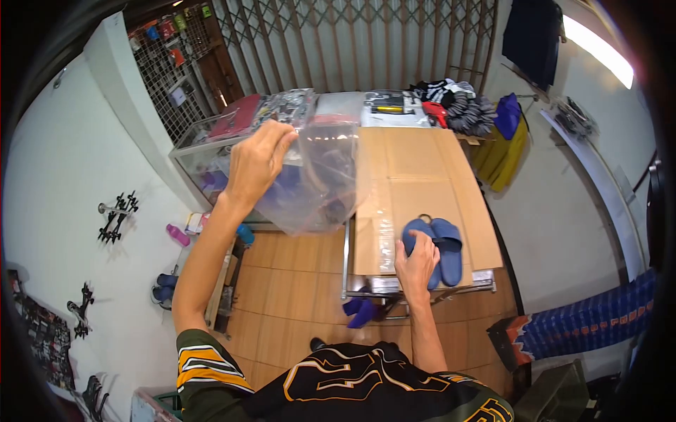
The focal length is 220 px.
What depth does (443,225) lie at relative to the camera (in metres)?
0.617

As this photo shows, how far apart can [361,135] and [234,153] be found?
30.56 inches

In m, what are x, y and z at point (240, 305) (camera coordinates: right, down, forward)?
(-0.754, 0.721, 1.530)

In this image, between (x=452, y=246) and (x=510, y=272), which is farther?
(x=510, y=272)

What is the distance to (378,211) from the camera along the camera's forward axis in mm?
724

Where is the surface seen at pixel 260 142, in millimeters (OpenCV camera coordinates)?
(-96, -96, 260)

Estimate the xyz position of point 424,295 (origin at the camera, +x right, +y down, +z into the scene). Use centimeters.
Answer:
(18.9, 16.6, 40.5)

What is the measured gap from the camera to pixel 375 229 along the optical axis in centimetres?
69.1

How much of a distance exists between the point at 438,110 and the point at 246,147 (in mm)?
1095

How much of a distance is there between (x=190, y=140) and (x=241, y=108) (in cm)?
60.6

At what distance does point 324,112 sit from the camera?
1.214 meters

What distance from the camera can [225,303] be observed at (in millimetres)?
1398

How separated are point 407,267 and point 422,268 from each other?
0.032m

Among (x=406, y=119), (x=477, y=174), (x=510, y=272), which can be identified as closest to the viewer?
(x=406, y=119)

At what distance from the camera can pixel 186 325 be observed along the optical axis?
27.4 cm

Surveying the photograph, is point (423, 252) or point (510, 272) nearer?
point (423, 252)

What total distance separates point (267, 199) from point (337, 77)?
1409mm

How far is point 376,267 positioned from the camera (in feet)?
2.015

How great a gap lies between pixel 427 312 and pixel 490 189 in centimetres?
167.9

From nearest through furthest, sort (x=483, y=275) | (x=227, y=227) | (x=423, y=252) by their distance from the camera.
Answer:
1. (x=227, y=227)
2. (x=423, y=252)
3. (x=483, y=275)

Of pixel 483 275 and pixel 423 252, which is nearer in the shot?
pixel 423 252

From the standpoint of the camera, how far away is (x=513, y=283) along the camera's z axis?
1.235m

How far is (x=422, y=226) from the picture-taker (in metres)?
0.626
